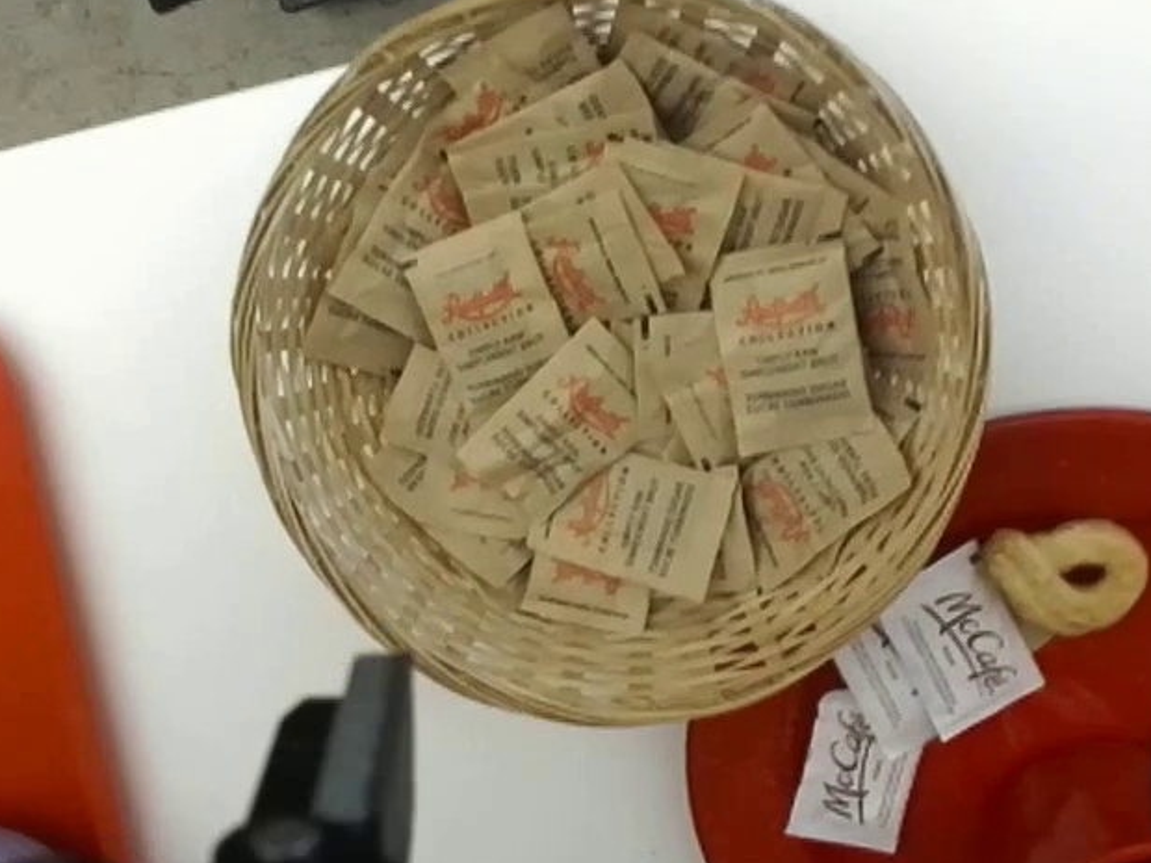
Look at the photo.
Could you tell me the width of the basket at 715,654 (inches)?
Close to 8.7 in.

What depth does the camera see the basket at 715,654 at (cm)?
44.4 cm from the camera.

